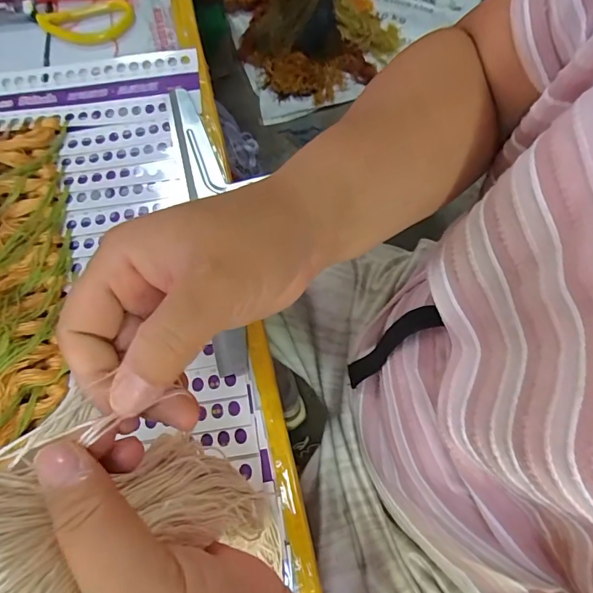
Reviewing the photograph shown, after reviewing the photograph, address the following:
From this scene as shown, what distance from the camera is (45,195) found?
1.288 feet

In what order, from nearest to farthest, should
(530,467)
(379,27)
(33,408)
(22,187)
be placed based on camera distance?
1. (530,467)
2. (33,408)
3. (22,187)
4. (379,27)

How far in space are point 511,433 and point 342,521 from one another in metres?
0.26

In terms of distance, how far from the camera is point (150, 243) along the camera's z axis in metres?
0.16

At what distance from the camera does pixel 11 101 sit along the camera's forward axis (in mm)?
444

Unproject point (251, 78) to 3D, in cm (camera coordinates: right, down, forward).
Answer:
(-13.3, -60.5, 125.6)

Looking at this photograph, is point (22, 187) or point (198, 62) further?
point (198, 62)

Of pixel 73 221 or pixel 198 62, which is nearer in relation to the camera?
pixel 73 221

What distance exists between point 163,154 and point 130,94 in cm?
8.0

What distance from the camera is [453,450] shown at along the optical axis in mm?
282

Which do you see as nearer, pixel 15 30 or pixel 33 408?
pixel 33 408

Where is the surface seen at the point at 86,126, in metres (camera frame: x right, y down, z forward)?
(-0.211, -0.168, 0.433)

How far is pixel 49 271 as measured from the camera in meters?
0.36

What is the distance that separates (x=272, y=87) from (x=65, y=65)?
0.82m

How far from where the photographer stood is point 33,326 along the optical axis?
336 millimetres

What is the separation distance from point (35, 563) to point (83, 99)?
458 mm

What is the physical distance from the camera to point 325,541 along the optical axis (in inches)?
16.15

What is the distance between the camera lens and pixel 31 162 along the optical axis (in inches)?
15.60

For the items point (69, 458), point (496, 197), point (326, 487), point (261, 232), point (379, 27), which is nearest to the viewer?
point (69, 458)

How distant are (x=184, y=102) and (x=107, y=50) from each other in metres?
0.11

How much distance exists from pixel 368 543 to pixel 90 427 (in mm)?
342

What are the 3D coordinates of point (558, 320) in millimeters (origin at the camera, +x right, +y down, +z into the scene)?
(128, 13, 225)

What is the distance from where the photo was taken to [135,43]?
470 mm
